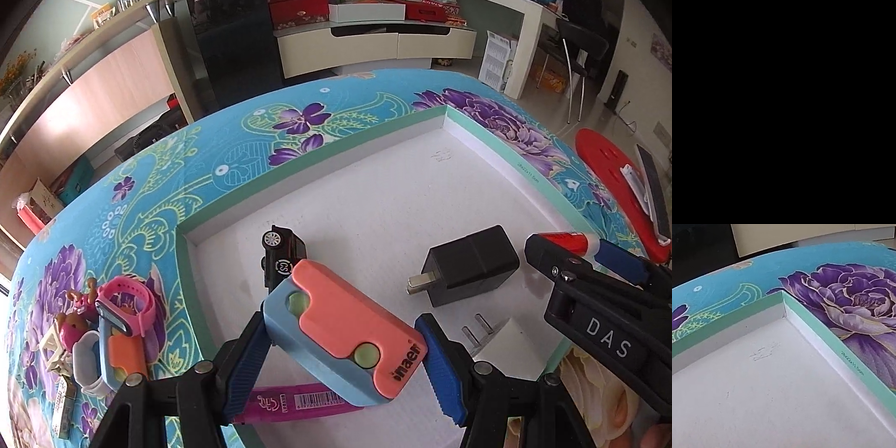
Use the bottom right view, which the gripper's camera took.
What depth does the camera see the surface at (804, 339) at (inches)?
approx. 9.6 inches
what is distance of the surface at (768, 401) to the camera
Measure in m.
approx. 0.197 meters
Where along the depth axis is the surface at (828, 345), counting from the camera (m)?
approx. 0.209 meters
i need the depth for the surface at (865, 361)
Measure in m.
approx. 0.208 meters
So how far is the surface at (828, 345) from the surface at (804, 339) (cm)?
approx. 3.9 centimeters
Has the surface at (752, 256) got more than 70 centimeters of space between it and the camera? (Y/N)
Y
